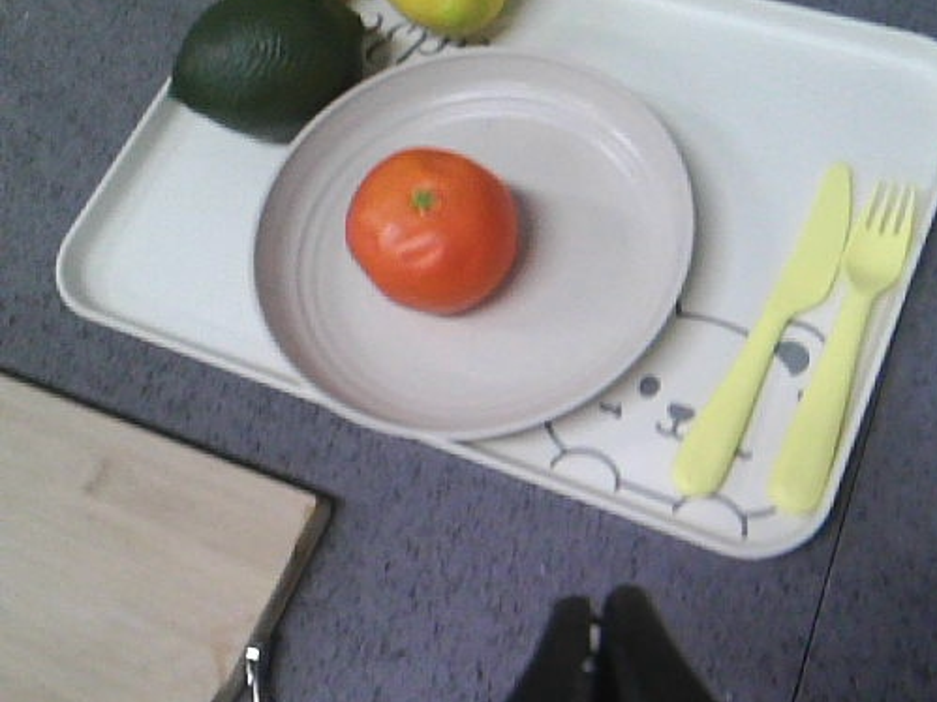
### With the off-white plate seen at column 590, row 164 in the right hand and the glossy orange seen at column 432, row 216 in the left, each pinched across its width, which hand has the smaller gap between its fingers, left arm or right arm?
Left arm

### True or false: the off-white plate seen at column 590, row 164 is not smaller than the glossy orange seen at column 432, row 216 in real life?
True

